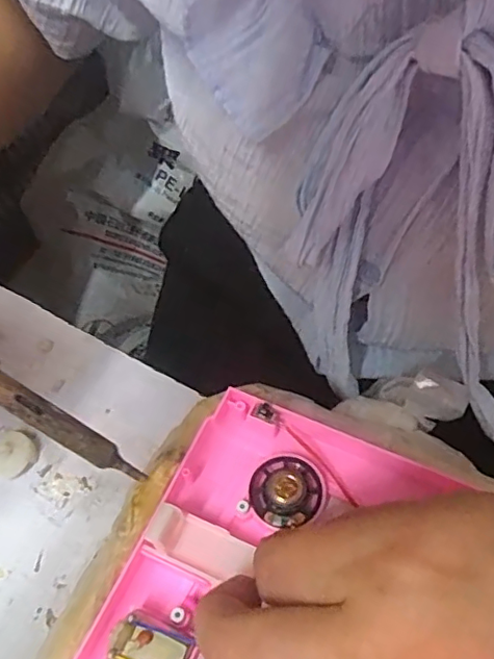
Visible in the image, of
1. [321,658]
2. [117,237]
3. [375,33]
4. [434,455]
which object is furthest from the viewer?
[117,237]

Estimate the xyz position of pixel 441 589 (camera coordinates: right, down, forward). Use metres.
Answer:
(0.045, 0.061, 0.130)

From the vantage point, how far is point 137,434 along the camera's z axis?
280mm

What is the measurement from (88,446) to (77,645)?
0.254 ft

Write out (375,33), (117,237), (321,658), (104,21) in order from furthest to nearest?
(117,237), (104,21), (375,33), (321,658)

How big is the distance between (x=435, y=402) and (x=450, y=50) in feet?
0.43

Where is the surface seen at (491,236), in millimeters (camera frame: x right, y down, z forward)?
(82, -30, 198)

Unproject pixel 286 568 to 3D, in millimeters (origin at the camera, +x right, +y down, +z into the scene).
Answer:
(11, 68, 159)

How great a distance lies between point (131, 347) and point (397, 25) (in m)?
0.82

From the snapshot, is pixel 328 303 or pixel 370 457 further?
pixel 328 303

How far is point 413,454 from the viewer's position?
9.13 inches

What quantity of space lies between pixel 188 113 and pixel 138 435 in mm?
145

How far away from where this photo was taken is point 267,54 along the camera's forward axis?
0.692ft

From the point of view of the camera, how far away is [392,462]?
0.774 ft

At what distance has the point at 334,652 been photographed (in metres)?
0.13

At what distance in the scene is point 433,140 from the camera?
209 millimetres

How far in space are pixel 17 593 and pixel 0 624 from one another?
13mm

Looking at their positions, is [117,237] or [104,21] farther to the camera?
[117,237]

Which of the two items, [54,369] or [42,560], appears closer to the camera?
[42,560]

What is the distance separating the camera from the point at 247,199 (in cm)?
25.8

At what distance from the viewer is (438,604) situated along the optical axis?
12.9 centimetres

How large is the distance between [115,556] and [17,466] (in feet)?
0.28

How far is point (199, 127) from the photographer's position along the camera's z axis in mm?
254
